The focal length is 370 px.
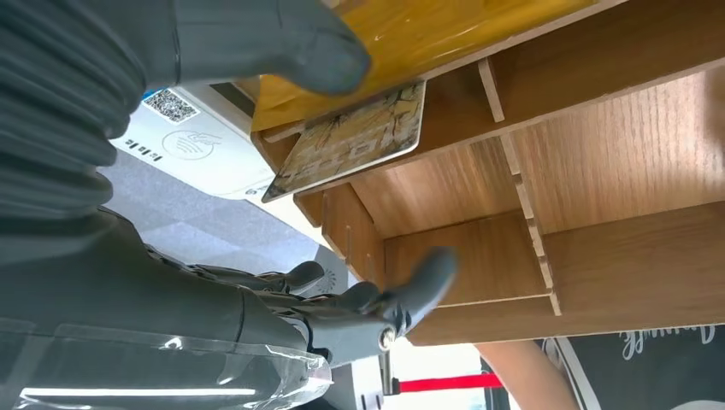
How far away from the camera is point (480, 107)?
148mm

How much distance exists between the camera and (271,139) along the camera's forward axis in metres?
0.168

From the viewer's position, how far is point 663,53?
0.119 m

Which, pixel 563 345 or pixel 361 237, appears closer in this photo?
pixel 361 237

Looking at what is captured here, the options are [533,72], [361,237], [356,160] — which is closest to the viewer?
[356,160]

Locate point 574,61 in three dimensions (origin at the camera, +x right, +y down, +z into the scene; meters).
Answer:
(0.079, -0.055, 0.134)

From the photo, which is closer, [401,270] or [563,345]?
[401,270]

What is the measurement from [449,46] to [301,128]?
0.068 m

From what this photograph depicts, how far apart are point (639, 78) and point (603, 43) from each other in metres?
0.022

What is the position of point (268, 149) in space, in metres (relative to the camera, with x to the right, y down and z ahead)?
(-0.043, -0.028, 0.168)

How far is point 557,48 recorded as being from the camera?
0.141 meters

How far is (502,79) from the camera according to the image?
0.487ft

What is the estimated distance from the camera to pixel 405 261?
9.61 inches

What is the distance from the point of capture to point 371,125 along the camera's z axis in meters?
0.125

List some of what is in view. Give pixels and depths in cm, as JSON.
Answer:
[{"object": "patterned card", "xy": [351, 140], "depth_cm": 12.3}]

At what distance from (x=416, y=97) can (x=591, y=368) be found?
0.792 m

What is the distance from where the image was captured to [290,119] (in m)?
0.160

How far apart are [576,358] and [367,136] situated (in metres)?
0.798
